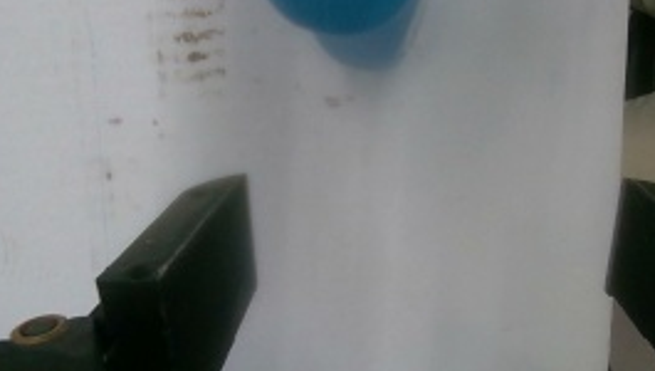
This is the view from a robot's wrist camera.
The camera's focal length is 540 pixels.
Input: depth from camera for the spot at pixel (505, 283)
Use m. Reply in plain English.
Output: That's 0.302 metres.
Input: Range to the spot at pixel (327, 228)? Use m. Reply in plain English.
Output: I'd say 0.312 metres.
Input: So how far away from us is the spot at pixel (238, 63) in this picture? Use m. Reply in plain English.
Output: About 0.309 metres from the camera.
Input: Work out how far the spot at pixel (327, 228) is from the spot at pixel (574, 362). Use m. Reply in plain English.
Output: About 0.166 metres, straight-line.
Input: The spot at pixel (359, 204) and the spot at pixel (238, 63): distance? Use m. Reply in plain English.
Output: roughly 0.105 metres
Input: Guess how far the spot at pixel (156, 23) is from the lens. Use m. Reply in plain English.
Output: About 0.313 metres.
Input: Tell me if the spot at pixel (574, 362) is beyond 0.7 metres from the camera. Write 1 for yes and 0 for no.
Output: 0
